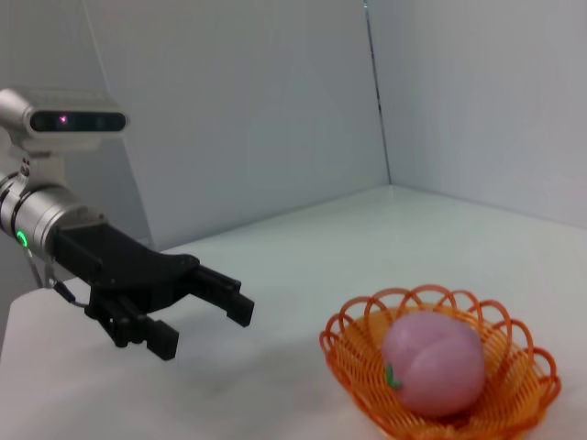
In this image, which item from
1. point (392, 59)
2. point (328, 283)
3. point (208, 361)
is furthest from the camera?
point (392, 59)

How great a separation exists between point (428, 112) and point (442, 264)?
0.30m

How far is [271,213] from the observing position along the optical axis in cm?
89.3

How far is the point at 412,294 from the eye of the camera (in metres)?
0.43

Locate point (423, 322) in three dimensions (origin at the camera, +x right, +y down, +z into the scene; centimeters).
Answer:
(7.7, 6.3, 34.7)

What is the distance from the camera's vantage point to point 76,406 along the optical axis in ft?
1.45

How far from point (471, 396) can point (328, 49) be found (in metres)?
0.67

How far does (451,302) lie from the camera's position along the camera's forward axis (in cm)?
41.2

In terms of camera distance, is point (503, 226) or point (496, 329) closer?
point (496, 329)

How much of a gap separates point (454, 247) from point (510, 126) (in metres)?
0.16

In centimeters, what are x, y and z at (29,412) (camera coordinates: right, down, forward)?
(-21.6, 15.3, 44.9)

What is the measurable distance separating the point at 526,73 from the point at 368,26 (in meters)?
0.35

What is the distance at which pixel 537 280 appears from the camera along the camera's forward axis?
50.0cm

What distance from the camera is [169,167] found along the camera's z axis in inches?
32.29

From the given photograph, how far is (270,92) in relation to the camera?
0.85 meters

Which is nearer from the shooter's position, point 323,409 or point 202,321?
point 323,409

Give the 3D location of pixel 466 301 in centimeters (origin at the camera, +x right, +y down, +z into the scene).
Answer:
(14.5, 6.9, 48.6)

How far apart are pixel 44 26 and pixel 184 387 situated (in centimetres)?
58.8

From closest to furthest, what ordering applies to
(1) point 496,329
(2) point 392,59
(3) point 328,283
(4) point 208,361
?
1. (1) point 496,329
2. (4) point 208,361
3. (3) point 328,283
4. (2) point 392,59

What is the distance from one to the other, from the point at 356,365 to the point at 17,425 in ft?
0.88

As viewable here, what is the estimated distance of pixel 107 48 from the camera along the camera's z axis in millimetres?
755

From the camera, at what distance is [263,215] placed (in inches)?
35.01

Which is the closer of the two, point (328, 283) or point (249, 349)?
point (249, 349)
